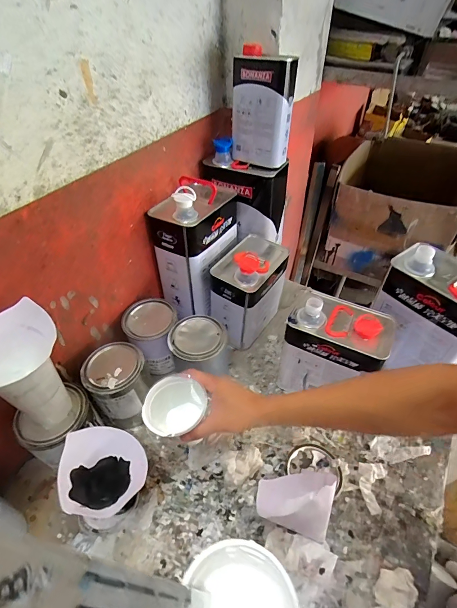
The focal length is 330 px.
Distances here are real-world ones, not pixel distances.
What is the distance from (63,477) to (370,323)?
1.666 ft

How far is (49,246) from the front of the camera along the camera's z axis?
0.477 metres

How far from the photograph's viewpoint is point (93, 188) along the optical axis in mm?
492

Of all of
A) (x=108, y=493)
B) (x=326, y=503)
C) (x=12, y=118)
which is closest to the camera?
(x=12, y=118)

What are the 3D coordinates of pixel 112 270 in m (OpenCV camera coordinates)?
(-0.210, -0.061, 0.603)

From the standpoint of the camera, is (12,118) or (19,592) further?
(12,118)

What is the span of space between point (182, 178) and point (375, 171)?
740 mm

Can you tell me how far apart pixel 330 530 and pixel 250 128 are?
69.7 cm

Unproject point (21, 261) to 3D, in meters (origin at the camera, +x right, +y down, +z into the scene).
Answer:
(-0.281, -0.058, 0.452)

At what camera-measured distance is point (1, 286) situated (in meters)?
0.437

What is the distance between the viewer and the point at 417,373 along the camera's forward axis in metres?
0.382

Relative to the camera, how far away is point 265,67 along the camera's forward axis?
0.558 metres

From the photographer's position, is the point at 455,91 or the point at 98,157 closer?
the point at 98,157

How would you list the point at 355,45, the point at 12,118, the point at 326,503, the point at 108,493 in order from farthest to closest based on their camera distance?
1. the point at 355,45
2. the point at 108,493
3. the point at 326,503
4. the point at 12,118

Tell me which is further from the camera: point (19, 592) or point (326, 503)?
point (326, 503)

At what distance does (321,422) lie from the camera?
1.396ft

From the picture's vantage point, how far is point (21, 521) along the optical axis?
513mm

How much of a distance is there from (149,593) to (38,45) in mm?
526

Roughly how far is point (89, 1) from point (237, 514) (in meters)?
0.726

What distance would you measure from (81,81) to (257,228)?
41.8 centimetres

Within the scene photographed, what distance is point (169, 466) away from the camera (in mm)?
571

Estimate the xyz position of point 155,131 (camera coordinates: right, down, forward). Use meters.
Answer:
(-0.125, -0.295, 0.568)

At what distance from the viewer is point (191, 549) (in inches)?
19.20
